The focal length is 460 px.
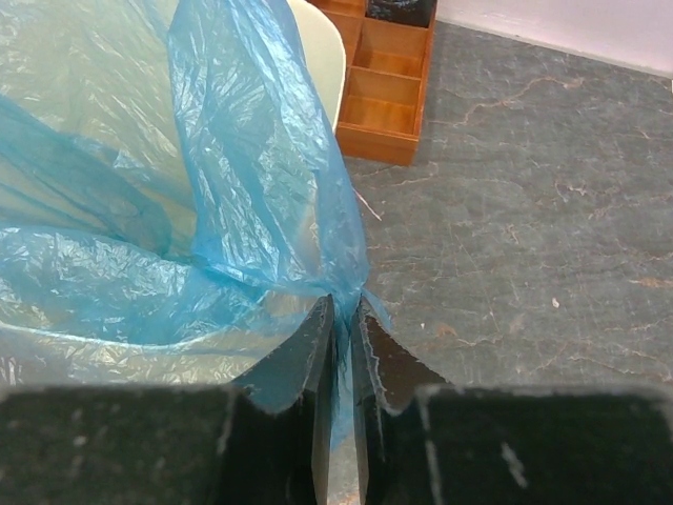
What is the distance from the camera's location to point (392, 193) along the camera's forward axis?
506mm

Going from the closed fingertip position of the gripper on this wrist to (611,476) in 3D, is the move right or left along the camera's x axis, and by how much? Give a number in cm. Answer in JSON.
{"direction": "right", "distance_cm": 1.6}

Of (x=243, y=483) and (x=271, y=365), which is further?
(x=271, y=365)

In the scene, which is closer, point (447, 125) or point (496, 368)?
point (496, 368)

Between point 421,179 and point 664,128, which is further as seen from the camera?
point 664,128

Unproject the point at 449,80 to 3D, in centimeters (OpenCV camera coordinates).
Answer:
(14.6, -22.1, 58.1)

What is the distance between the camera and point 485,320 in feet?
1.479

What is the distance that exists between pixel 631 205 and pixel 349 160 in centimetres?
33.2

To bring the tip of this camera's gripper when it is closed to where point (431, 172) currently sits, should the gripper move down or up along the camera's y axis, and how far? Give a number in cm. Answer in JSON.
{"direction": "up", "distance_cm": 11.0}

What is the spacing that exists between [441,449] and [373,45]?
614 mm

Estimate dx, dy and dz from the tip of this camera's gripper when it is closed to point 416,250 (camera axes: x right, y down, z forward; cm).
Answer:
(8.3, -1.9, 32.9)

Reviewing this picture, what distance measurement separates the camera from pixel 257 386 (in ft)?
0.251

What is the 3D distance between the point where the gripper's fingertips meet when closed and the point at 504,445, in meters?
0.119

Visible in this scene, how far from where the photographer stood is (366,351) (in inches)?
3.76

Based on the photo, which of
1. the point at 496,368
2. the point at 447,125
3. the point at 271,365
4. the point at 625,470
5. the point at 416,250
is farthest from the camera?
the point at 447,125

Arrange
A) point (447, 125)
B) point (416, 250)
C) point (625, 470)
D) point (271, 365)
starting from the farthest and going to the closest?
point (447, 125) > point (416, 250) > point (271, 365) > point (625, 470)

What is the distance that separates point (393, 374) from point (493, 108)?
55.6 centimetres

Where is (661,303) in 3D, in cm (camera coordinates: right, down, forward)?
(34.5, 5.4, 46.9)

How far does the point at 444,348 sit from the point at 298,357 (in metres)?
0.371

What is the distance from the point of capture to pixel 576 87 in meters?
0.588

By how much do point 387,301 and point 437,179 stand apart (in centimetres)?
16.0

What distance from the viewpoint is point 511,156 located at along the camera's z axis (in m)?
0.536

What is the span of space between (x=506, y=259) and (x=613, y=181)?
0.182m

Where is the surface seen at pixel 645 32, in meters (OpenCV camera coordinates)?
(0.409, -0.292, 0.588)

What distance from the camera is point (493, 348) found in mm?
440

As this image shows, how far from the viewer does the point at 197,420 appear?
0.032m

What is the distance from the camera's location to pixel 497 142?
0.544 metres
